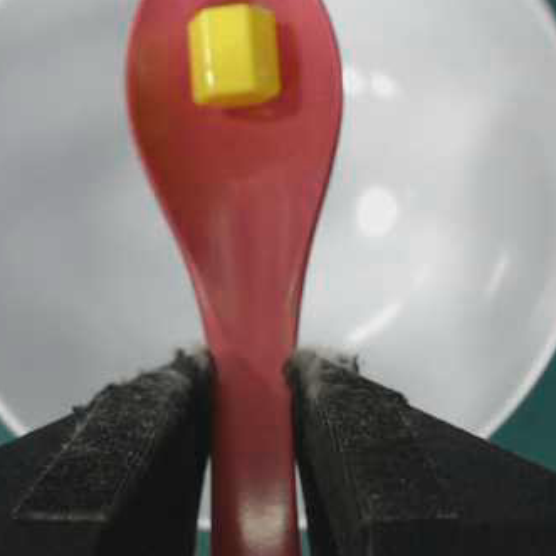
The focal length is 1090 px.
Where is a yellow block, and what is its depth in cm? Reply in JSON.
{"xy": [232, 36], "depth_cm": 14.9}
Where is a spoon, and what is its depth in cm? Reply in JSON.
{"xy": [236, 175], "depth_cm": 15.9}
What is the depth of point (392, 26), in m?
0.281
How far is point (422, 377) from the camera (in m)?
0.270
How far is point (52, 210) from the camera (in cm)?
28.6
